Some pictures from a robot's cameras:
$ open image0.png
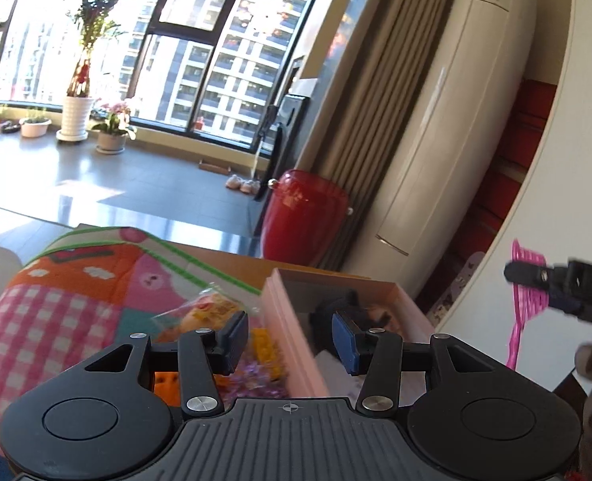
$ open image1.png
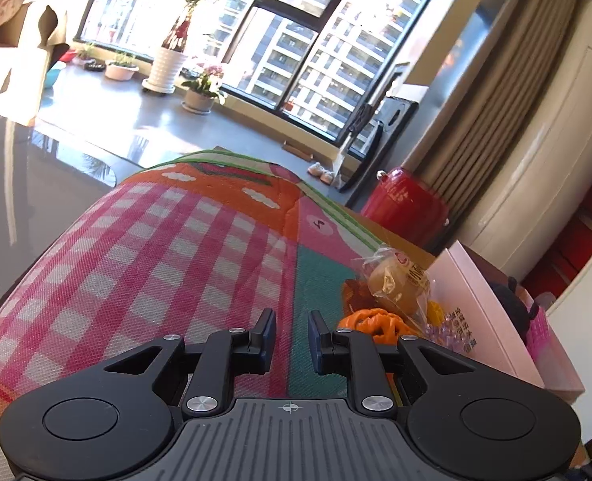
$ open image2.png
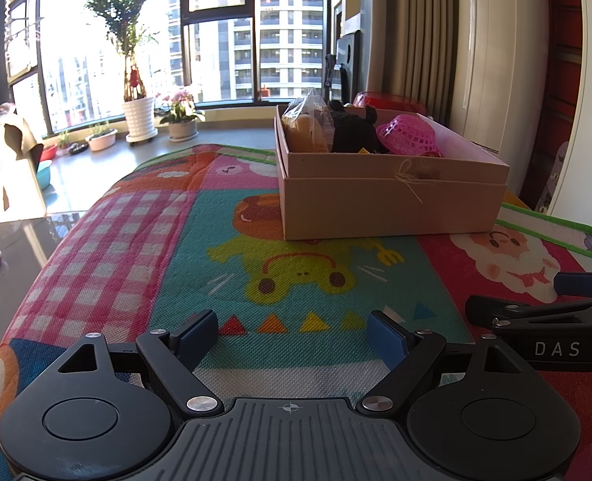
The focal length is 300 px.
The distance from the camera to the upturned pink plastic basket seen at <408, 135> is 29 centimetres.
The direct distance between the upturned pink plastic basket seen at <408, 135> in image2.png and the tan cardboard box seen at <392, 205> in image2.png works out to 12 centimetres.
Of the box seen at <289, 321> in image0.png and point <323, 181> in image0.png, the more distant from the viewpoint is point <323, 181> in image0.png.
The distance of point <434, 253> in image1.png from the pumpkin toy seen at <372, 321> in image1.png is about 102 centimetres.
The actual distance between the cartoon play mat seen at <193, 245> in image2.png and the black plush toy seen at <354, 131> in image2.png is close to 20 centimetres.
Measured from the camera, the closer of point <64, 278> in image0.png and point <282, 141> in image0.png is point <64, 278> in image0.png.
